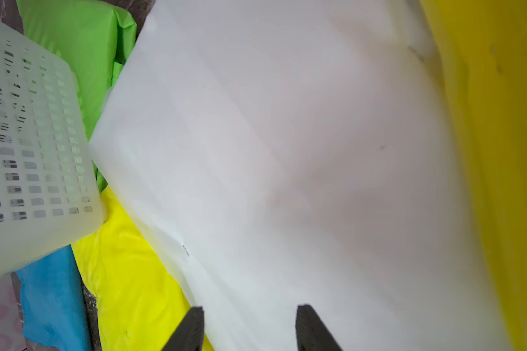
Is the tool tip left of the white raincoat near (x=274, y=151)? Write 1 for yes and 0 for no.
1
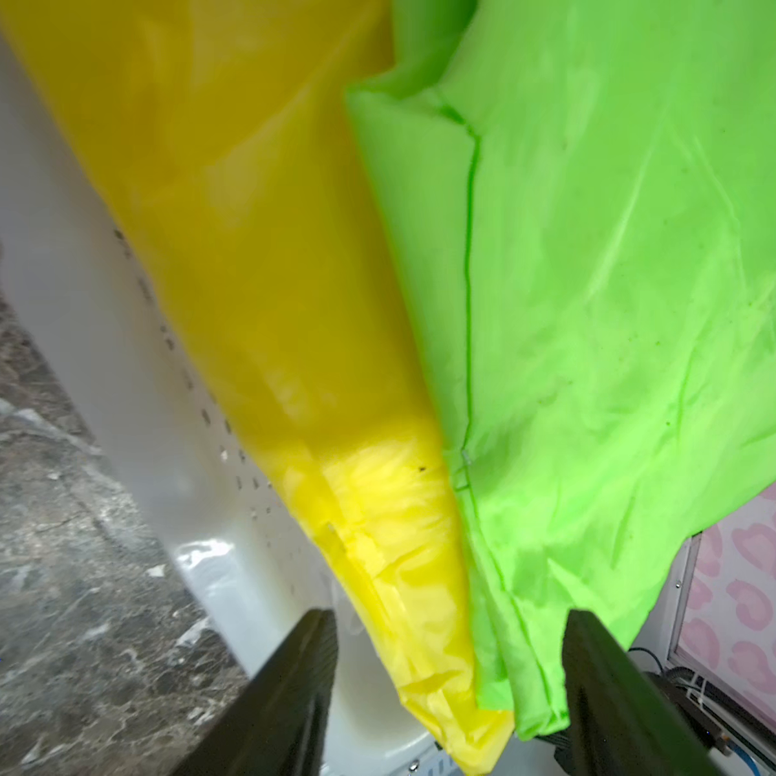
Is the tool tip left of the green raincoat near (x=648, y=302)? Write 1 for yes and 0 for no.
1
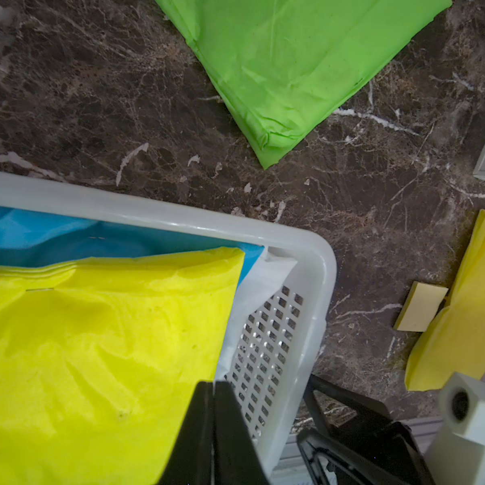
Is the tool tip left of the green folded raincoat near (x=287, y=62)? Write 1 for yes and 0 for no.
1
